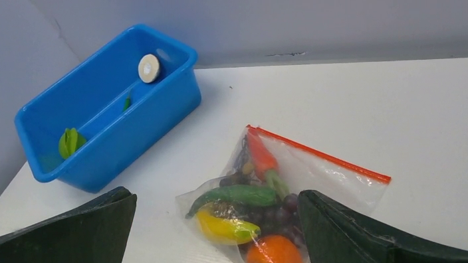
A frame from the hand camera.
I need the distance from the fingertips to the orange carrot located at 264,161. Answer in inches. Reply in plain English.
Approximately 13.6in.
